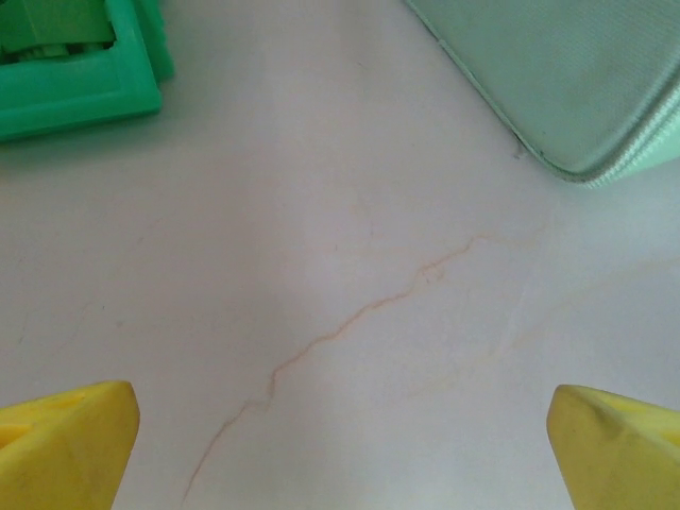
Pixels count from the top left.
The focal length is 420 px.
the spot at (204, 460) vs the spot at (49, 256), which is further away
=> The spot at (49, 256)
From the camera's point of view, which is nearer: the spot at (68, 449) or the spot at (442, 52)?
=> The spot at (68, 449)
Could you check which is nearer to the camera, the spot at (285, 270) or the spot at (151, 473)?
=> The spot at (151, 473)
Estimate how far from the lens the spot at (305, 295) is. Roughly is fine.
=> 17 cm
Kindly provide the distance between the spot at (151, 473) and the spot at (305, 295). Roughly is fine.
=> 8 cm
